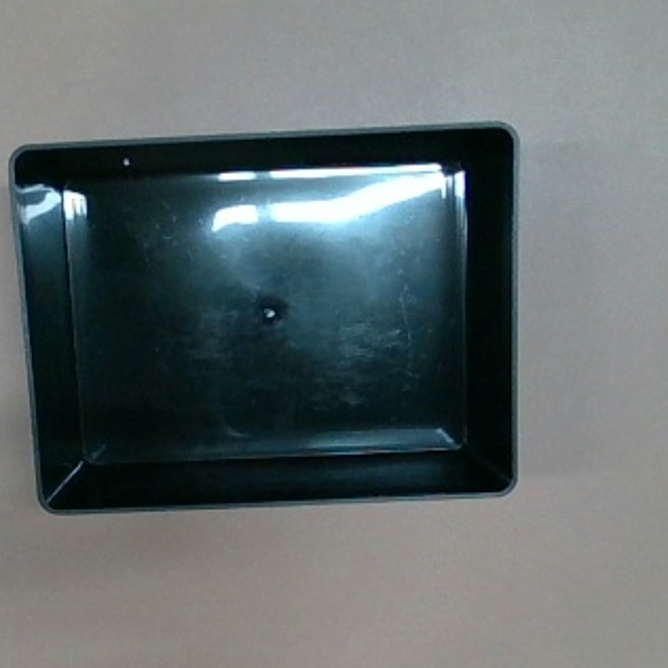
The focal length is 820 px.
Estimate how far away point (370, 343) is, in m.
0.63
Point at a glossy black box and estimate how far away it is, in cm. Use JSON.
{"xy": [269, 316], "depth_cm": 63.0}
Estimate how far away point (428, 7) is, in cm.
59.1
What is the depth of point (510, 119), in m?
0.60
